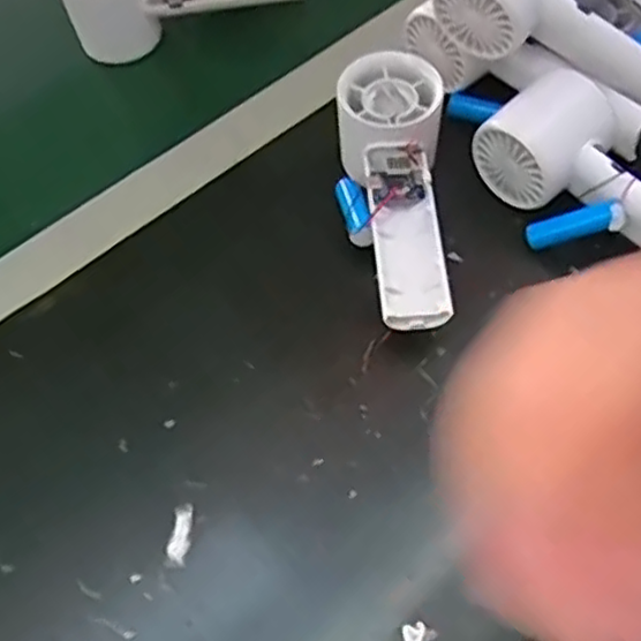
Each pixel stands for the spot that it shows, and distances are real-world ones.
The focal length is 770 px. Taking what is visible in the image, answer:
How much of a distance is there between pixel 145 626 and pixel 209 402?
0.109 m

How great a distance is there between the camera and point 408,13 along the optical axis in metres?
0.460

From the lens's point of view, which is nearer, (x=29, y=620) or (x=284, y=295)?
(x=29, y=620)

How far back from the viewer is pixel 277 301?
414 millimetres

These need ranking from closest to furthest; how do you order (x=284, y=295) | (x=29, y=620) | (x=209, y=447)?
(x=29, y=620), (x=209, y=447), (x=284, y=295)

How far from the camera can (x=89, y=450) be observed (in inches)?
14.88

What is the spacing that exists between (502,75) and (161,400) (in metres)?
0.276

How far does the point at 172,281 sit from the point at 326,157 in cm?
11.7

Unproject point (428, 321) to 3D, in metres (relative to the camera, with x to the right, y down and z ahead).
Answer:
(0.053, 0.000, 0.375)

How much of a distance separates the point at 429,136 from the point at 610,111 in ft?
0.323

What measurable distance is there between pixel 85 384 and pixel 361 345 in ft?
0.469

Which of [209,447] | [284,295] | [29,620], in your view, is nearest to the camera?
[29,620]

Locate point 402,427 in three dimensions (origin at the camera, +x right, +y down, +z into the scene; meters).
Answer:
(0.040, 0.052, 0.372)

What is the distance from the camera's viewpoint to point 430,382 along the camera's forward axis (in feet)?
1.257

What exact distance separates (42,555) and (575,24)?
1.233 feet

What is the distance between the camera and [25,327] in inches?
16.36

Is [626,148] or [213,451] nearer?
[213,451]

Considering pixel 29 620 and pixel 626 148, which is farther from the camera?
pixel 626 148

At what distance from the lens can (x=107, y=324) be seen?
0.412 metres

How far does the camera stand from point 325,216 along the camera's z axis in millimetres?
435

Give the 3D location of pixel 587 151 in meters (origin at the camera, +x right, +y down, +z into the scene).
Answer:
(0.142, -0.090, 0.407)

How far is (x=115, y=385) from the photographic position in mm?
395

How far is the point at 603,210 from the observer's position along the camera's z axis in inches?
15.33
